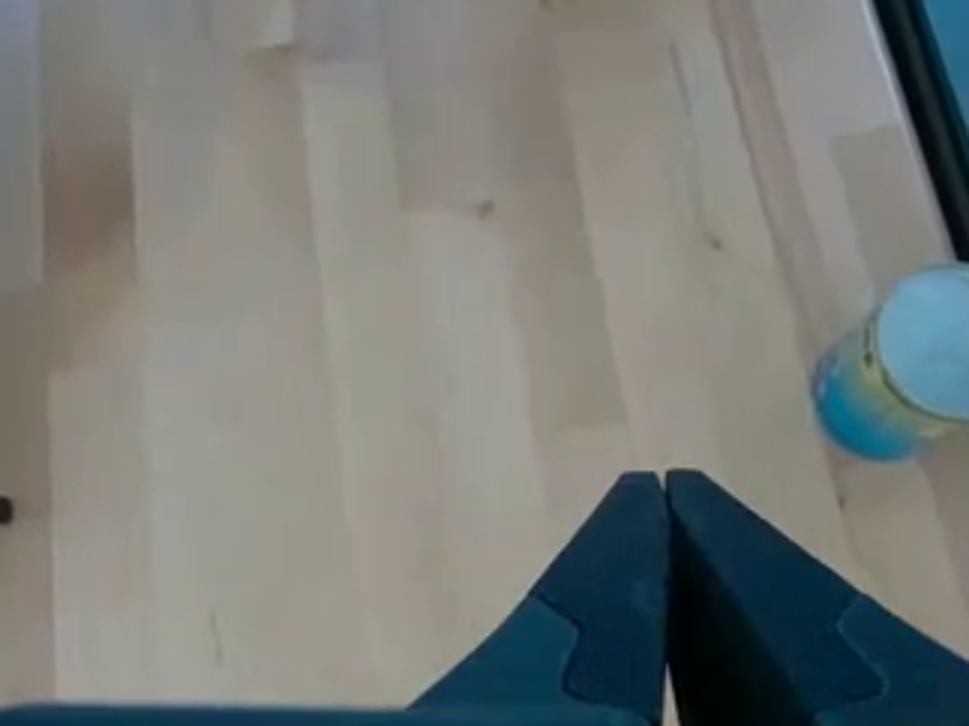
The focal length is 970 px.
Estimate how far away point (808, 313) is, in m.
0.502
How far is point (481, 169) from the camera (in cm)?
52.3
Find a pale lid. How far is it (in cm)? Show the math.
Location: (958, 352)
Opposite edges: (957, 265), (957, 418)
Apparent size = 418 − 265 = 153 px
Actual size ≈ 6.5 cm
Distance = focal length × actual size ÷ apparent size = 970 × 6.5 ÷ 153 = 41.2 cm
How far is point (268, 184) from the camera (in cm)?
51.8
